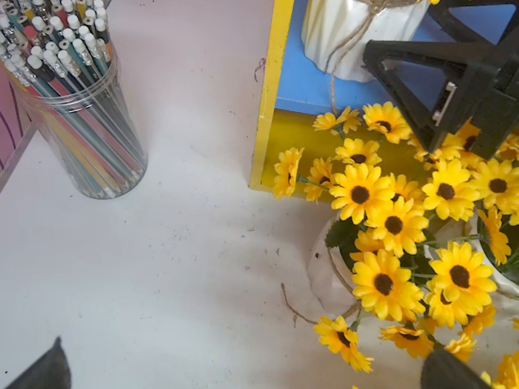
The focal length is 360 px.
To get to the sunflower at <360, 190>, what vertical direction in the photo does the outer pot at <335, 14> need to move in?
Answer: down
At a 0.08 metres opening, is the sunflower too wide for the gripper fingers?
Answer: No.
